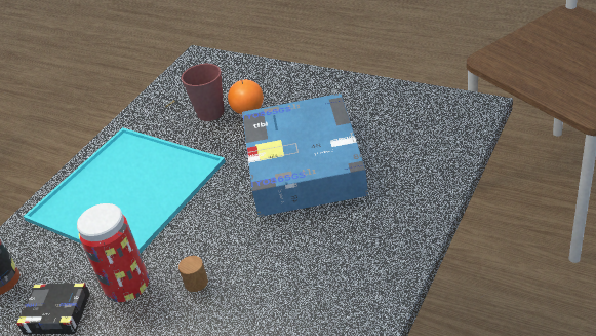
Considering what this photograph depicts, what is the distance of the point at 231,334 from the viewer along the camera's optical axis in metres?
1.06

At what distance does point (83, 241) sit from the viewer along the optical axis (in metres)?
1.06

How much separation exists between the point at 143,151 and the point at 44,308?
39.8 cm

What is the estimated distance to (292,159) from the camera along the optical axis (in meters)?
1.25

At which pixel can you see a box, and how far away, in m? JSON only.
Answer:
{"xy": [53, 308], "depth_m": 1.107}

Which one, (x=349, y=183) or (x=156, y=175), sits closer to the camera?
(x=349, y=183)

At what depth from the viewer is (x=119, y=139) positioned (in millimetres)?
1455

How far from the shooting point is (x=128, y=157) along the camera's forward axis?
55.32 inches

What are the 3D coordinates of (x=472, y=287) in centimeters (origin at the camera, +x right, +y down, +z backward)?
(46.1, 31.4, -197.0)

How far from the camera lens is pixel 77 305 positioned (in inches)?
43.75

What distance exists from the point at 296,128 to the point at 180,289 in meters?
0.36

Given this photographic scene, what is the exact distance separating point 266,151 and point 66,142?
1657 mm

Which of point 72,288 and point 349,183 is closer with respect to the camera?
point 72,288

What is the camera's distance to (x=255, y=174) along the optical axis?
1.23 metres

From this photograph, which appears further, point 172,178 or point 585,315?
point 585,315

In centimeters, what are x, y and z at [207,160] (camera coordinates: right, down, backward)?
(-16.8, -1.4, -136.6)

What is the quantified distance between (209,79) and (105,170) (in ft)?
0.90

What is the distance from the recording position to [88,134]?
107.83 inches

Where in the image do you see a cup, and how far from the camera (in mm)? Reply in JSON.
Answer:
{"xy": [206, 94], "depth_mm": 1413}
